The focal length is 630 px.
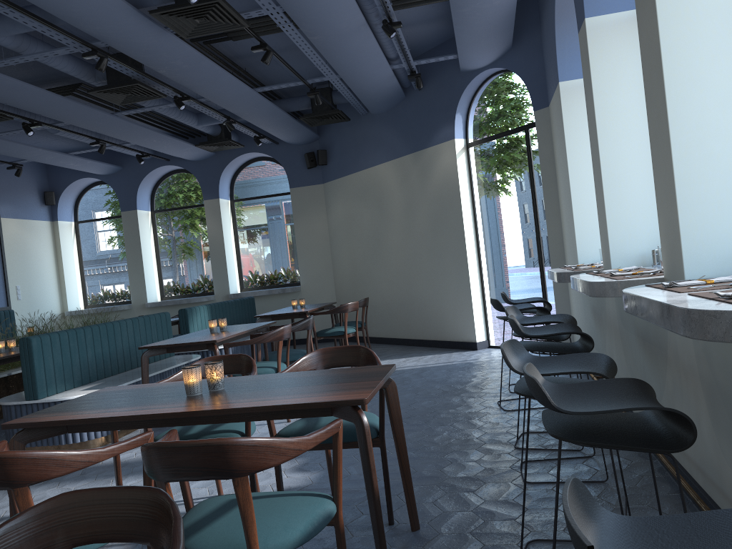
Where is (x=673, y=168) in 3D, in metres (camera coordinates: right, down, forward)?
(1.28, -0.44, 2.64)

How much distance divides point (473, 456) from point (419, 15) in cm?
509

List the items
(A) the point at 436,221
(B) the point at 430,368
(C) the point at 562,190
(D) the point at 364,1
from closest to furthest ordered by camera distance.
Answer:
(D) the point at 364,1 < (C) the point at 562,190 < (B) the point at 430,368 < (A) the point at 436,221

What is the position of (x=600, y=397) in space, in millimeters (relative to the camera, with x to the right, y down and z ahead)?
(693, 363, 1876)

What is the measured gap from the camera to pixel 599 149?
4221mm

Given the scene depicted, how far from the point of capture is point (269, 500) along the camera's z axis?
2.04m

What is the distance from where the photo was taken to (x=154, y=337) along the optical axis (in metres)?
6.70

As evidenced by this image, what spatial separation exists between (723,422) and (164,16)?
478cm

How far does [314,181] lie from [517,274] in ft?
14.6

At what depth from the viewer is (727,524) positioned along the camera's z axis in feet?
3.12

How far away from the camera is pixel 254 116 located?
8.55 meters

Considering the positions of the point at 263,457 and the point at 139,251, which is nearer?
the point at 263,457

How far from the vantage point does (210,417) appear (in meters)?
2.43

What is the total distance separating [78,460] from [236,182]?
9.98m

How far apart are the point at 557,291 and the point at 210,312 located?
4247 millimetres

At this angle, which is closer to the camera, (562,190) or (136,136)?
(562,190)

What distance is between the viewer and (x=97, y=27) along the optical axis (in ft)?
16.9

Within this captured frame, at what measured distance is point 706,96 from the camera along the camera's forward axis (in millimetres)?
2608

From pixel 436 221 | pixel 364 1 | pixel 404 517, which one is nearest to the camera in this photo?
pixel 404 517

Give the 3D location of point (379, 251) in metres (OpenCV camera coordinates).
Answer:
(0.20, -0.35, 9.57)

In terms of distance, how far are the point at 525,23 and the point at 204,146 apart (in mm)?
5600

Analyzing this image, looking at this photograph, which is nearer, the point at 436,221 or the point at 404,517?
the point at 404,517

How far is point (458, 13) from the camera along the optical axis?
584 centimetres
